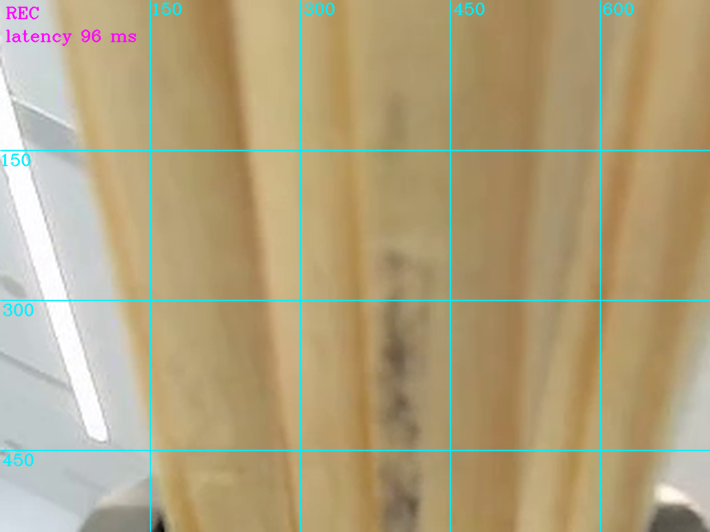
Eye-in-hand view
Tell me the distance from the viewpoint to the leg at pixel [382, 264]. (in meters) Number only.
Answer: 0.053
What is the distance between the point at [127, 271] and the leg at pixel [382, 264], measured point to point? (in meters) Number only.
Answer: 0.022
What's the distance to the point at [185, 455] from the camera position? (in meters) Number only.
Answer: 0.059
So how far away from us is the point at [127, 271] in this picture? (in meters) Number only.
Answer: 0.058
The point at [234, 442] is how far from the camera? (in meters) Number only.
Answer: 0.058
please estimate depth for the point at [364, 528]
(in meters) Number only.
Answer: 0.057
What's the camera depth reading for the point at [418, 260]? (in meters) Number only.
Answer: 0.052
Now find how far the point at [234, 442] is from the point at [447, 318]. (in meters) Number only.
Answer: 0.022
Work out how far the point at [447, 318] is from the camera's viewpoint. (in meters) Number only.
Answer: 0.053
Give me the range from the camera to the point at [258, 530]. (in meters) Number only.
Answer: 0.060
